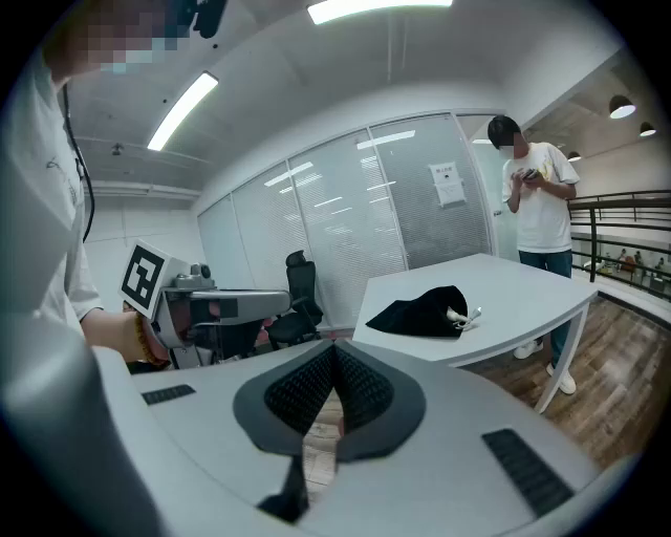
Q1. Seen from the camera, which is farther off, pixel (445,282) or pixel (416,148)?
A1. Pixel (416,148) is the farther one.

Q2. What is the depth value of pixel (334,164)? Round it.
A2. 6 feet or so.

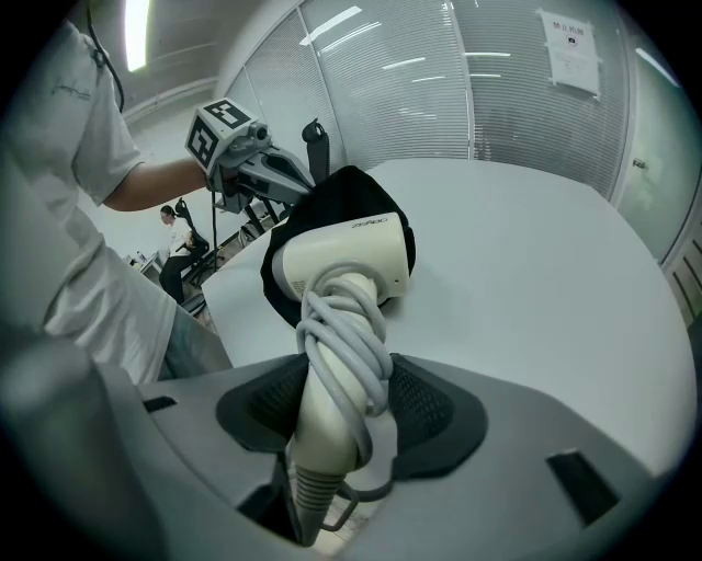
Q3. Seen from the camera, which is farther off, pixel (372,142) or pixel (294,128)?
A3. Pixel (294,128) is the farther one.

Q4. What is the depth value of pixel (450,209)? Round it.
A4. 1 foot or so.

